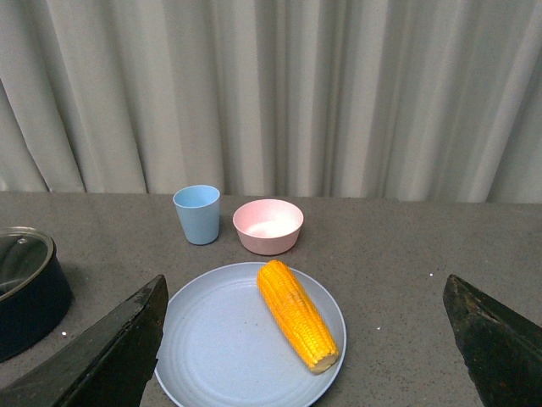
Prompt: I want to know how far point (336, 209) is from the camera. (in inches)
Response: About 27.1 in

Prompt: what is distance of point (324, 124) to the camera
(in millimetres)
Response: About 677 mm

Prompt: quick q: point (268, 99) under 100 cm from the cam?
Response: Yes

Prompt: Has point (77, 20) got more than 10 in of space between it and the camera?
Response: Yes

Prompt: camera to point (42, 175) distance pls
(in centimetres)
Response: About 74.3 cm

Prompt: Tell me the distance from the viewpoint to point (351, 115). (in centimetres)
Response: About 65.5 cm

